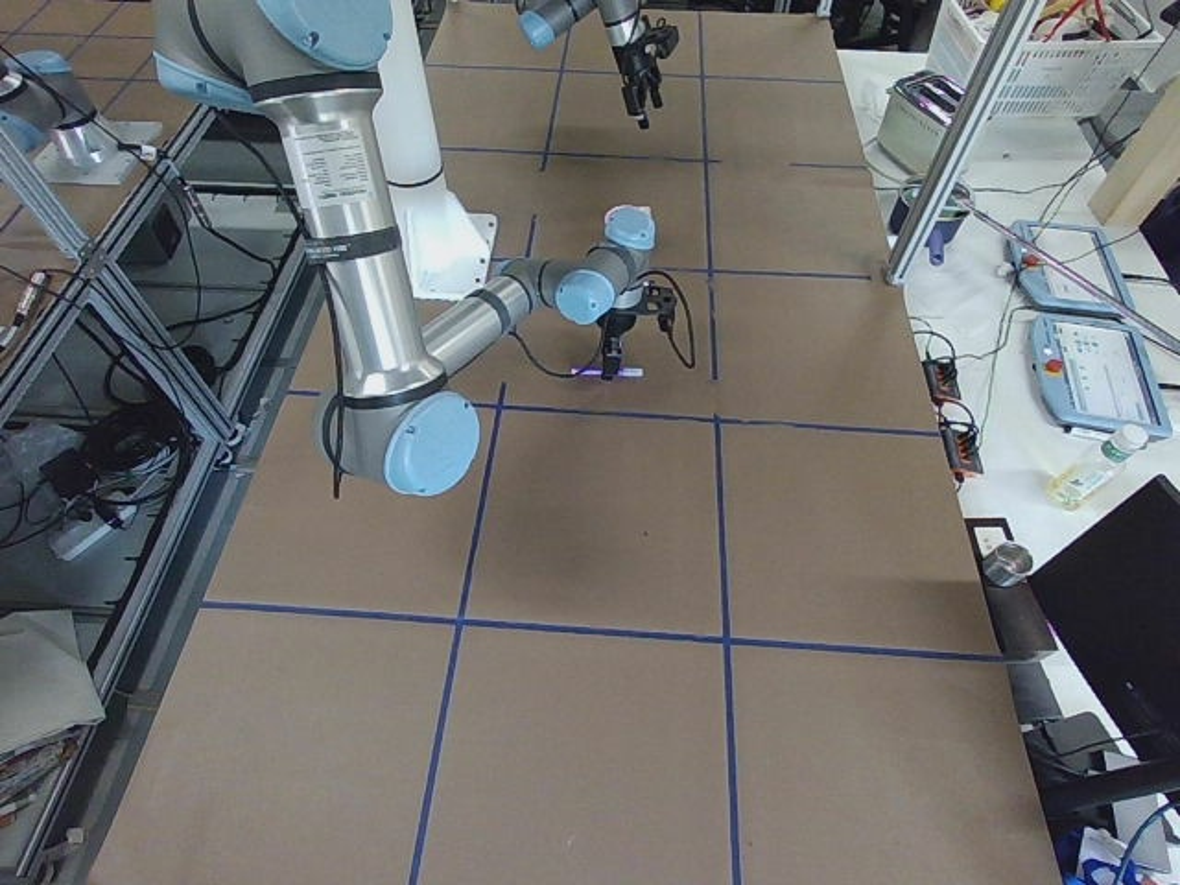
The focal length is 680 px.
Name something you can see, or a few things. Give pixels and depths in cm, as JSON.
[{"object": "white plastic crate", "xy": [1073, 52], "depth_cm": 183.1}, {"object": "orange black connector strip", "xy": [963, 443], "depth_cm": 128.0}, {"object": "clear plastic bottle", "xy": [1073, 485], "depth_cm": 120.8}, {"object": "small metal cup", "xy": [1007, 565], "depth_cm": 108.7}, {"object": "white power strip", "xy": [65, 544], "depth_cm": 186.8}, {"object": "aluminium frame post", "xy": [1009, 43], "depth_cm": 103.0}]
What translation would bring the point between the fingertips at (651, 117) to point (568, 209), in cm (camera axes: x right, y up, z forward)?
-18.8, -18.6, 6.3
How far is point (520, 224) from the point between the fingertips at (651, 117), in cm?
37.6
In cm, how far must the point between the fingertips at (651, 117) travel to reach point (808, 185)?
41.9
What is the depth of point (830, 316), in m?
1.392
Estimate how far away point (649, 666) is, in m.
0.986
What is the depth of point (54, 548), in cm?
187.0
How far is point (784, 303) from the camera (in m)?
1.415
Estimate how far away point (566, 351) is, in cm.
133.5
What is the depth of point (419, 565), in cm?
107.5
